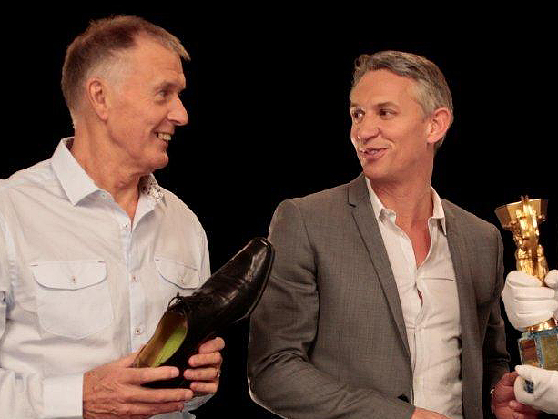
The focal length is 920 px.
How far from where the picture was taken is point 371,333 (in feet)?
8.55

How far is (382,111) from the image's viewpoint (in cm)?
281

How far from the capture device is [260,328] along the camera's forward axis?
264 cm

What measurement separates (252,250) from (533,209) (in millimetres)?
853

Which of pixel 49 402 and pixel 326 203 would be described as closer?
pixel 49 402

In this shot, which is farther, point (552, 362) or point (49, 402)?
point (552, 362)

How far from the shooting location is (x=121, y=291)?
7.70 ft

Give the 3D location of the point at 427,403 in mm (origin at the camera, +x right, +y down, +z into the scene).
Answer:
(426, 558, 2646)

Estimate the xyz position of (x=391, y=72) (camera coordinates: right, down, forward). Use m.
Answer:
(0.35, -0.42, 2.85)

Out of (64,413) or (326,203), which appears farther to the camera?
(326,203)

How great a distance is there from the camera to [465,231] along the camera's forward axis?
9.51 ft

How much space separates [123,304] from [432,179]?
211cm

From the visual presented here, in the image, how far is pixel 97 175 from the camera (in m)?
2.42

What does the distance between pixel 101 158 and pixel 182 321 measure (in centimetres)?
51

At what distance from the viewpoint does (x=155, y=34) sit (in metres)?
2.49

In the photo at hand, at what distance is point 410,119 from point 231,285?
87 centimetres

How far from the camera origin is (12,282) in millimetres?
2209

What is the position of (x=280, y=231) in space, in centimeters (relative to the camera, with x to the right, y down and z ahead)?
(1, 7, 269)

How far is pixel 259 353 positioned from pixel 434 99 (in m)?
0.96

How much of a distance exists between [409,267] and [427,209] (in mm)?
257

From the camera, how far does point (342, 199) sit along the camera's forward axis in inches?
110
